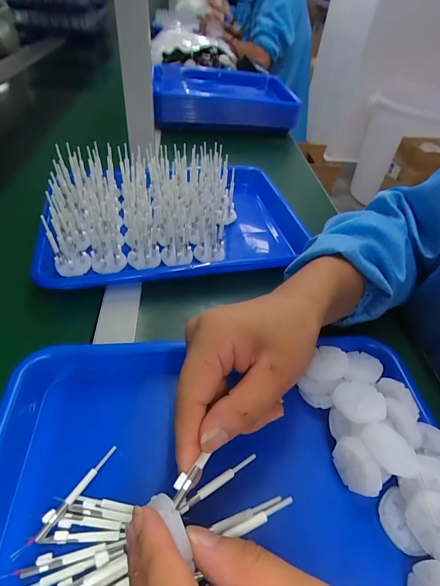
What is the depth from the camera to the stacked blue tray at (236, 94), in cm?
77.8
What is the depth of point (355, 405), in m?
0.252
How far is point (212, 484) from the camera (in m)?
0.189
